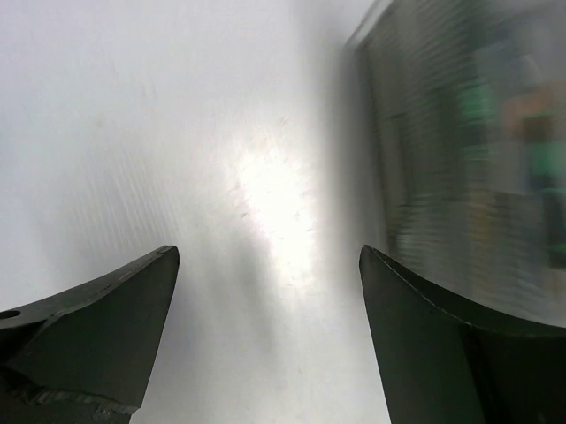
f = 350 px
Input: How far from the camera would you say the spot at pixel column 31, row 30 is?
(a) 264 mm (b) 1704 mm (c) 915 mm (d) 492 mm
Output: (a) 264 mm
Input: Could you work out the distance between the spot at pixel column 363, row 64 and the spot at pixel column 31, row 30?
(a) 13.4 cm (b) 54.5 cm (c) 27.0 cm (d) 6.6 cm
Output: (c) 27.0 cm
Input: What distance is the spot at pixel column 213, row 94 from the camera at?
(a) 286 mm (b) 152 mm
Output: (a) 286 mm
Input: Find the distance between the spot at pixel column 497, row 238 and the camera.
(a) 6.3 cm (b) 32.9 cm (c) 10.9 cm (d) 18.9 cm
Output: (d) 18.9 cm
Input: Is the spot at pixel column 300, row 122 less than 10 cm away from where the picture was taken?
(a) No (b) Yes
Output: (a) No
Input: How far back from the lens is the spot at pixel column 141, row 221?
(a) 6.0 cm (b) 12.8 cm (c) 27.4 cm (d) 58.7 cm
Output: (c) 27.4 cm
